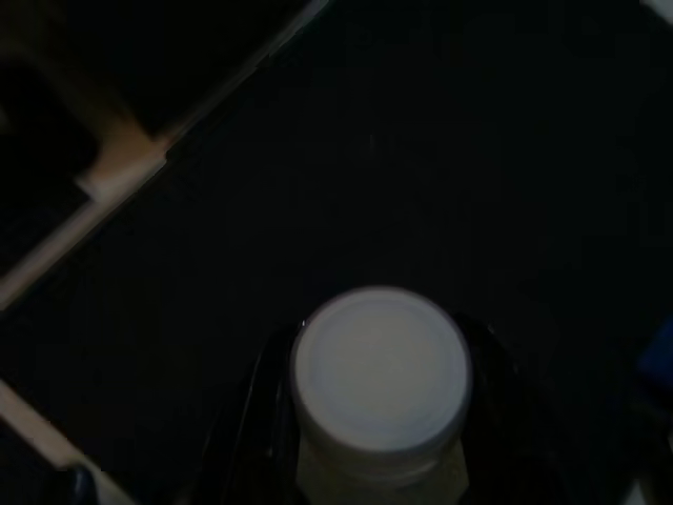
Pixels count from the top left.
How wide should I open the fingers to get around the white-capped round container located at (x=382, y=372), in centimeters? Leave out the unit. 3
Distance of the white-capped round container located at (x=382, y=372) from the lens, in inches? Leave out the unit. 3
